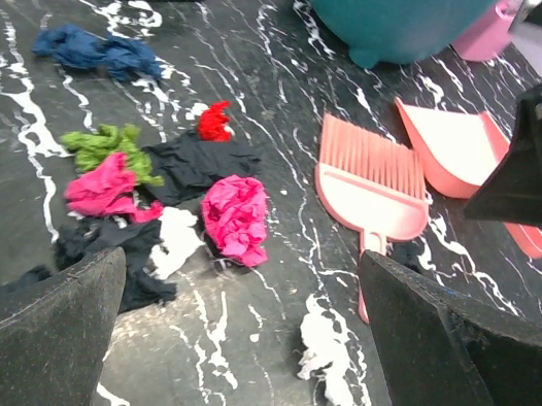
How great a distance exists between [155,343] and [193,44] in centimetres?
27.6

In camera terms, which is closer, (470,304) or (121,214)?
(470,304)

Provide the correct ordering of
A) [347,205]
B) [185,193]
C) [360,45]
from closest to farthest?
[185,193] < [347,205] < [360,45]

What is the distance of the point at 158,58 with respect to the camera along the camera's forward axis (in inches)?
14.20

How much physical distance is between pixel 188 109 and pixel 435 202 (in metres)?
0.264

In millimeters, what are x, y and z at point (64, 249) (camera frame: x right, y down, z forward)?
(-132, 30, 249)

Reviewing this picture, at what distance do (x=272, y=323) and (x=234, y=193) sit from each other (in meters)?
0.099

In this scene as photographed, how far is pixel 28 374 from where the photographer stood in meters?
0.081

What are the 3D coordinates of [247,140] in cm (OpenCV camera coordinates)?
(-2.1, -5.5, 35.9)

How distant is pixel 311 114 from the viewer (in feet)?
1.338

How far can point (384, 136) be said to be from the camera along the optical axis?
0.438m

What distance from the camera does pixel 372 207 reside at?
14.95 inches

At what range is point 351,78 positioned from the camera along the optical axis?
46.0 cm

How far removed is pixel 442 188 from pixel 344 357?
0.700 feet

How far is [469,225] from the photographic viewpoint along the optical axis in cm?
42.8

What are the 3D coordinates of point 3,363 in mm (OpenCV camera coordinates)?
(-51, 30, 72)

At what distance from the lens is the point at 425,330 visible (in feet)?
0.323

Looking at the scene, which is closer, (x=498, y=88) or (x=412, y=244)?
(x=412, y=244)

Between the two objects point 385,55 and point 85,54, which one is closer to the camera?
point 85,54

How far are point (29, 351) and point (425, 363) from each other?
0.090m

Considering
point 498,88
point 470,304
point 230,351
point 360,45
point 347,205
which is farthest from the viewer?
point 498,88

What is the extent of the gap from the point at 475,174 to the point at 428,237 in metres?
0.127

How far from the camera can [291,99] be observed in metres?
0.405
